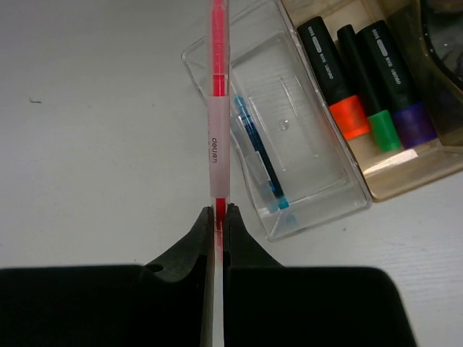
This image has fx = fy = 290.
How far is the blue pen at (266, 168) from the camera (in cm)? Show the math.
Physical size ≈ 11.5 cm
Edges: (236, 96), (284, 208)
Size in the image = √((284 − 236)² + (208 − 96)²) = 122 px
Depth = focal length × physical size ÷ size in the image = 290 × 11.5 ÷ 122 = 27.3 cm
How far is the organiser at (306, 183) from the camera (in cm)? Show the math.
Physical size ≈ 20.7 cm
Edges: (232, 19), (322, 222)
Size in the image = √((322 − 232)² + (222 − 19)²) = 222 px
Depth = focal length × physical size ÷ size in the image = 290 × 20.7 ÷ 222 = 27.0 cm
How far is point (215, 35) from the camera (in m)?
0.112
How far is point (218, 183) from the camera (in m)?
0.125
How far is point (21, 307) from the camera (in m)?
0.031
